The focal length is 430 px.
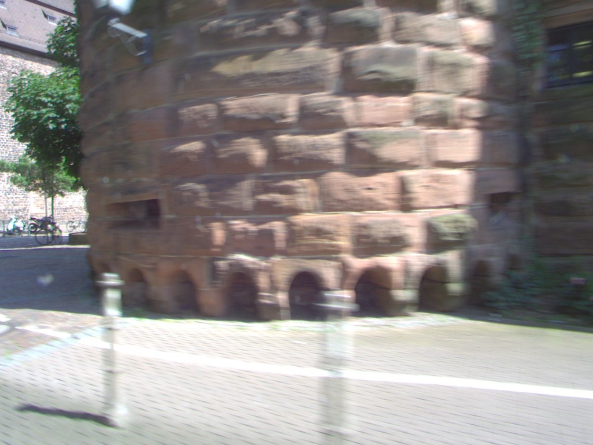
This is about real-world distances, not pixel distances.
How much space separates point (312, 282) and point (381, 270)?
2.61ft

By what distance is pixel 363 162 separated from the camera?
457 cm

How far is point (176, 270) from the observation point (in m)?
4.93

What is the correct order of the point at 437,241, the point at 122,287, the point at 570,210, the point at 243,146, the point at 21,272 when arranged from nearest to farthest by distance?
1. the point at 243,146
2. the point at 437,241
3. the point at 122,287
4. the point at 570,210
5. the point at 21,272

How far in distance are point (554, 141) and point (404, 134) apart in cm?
270

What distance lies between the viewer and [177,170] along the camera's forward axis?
478 cm

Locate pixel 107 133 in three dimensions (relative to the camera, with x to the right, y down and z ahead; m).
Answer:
(-2.44, -1.11, 5.40)

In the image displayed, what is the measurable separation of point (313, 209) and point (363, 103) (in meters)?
1.19

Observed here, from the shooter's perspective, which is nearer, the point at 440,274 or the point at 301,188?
the point at 301,188

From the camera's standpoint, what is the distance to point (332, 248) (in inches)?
180

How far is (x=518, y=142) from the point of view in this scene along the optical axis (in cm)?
558

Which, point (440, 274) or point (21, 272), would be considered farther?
point (21, 272)

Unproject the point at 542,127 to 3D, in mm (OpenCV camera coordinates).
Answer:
(3314, -1232, 6119)

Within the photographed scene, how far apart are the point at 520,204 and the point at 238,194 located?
3882 millimetres

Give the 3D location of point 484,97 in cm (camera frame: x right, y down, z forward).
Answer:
(218, -141, 521)

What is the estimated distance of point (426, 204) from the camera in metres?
4.81

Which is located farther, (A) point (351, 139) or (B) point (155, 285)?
(B) point (155, 285)

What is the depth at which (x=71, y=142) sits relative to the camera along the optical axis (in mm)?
15320

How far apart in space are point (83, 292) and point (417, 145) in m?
5.11

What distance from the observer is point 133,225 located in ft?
17.8

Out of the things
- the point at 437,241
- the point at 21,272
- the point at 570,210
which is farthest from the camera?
the point at 21,272

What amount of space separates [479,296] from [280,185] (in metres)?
2.90

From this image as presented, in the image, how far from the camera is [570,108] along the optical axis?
19.4 feet
